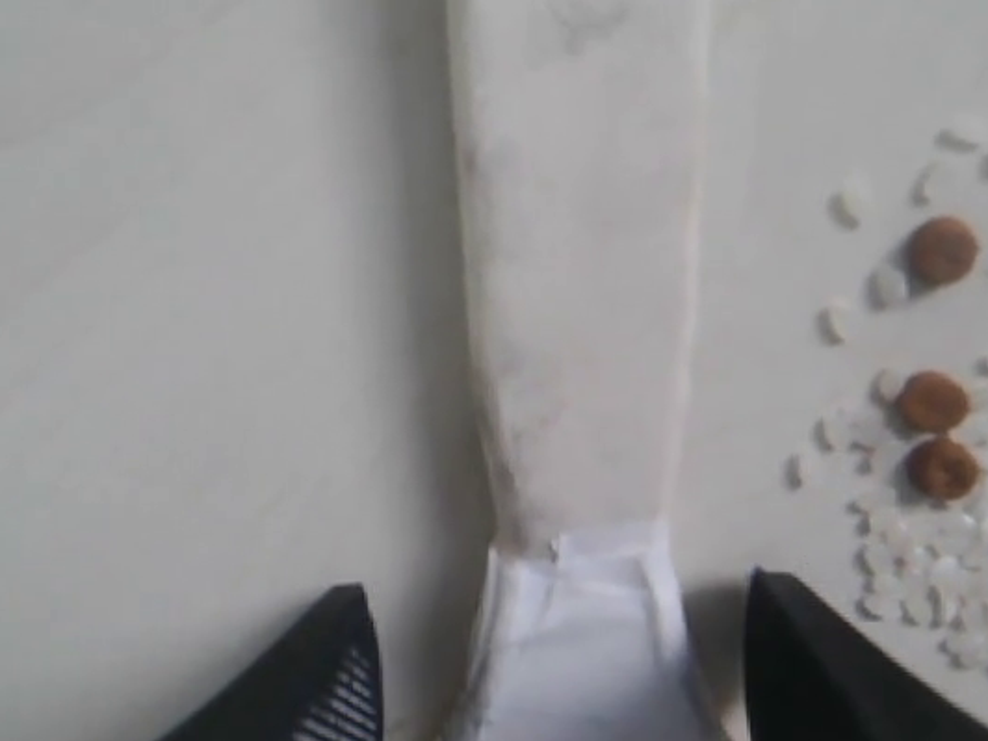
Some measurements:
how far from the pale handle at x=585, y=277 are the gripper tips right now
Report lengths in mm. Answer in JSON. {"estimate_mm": 50}
